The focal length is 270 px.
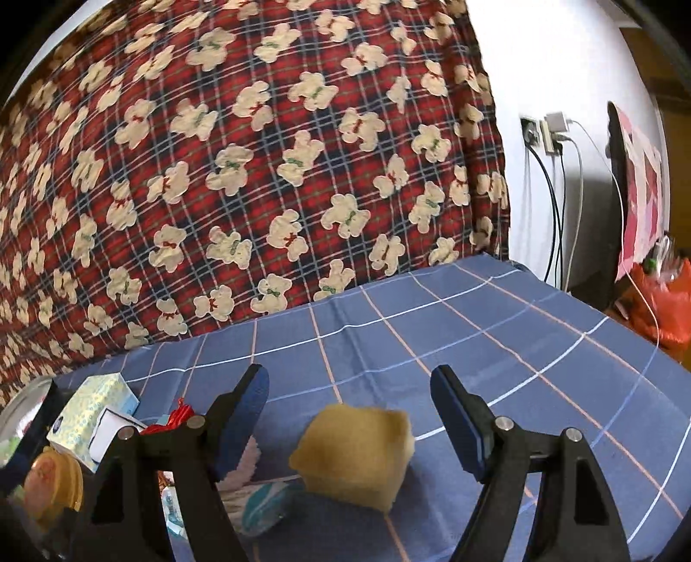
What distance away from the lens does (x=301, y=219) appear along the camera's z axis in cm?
38.9

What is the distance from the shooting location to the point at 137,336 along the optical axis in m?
0.365

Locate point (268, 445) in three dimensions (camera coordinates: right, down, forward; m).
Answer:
(-0.069, 0.126, 0.195)

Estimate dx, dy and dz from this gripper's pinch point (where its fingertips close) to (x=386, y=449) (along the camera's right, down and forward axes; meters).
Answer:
(0.021, 0.051, 0.006)

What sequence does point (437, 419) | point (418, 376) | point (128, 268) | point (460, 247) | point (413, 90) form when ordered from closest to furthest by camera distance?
1. point (437, 419)
2. point (418, 376)
3. point (128, 268)
4. point (413, 90)
5. point (460, 247)

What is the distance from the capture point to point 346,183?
382mm

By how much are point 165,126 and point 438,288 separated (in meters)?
0.488

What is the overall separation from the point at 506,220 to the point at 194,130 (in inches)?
22.79

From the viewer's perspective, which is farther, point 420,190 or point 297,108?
point 420,190

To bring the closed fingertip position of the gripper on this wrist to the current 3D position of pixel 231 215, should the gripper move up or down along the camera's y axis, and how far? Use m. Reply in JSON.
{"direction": "up", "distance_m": 0.159}

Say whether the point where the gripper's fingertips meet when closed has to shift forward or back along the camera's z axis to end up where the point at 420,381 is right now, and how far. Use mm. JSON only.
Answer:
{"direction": "forward", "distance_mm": 107}

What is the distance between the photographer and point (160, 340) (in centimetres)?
39.0

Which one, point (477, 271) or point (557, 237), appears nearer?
point (477, 271)

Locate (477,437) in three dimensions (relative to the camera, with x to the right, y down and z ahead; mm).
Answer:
(39, 42, 66)

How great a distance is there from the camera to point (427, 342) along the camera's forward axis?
28.7cm

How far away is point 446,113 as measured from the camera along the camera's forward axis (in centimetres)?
37.1

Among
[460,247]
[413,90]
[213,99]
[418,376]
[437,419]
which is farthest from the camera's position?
[460,247]

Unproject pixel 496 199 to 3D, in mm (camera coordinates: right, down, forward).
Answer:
(283, -187, 425)

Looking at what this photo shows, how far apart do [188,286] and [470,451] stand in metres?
0.427

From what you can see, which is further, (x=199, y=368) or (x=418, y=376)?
(x=199, y=368)

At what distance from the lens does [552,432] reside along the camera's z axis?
143 mm

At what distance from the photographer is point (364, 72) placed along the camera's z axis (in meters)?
0.308

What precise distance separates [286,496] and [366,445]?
78 millimetres

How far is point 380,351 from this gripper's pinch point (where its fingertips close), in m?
0.168

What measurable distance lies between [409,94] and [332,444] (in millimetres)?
492

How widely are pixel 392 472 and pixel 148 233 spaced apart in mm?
423

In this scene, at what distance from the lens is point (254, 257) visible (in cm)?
39.1
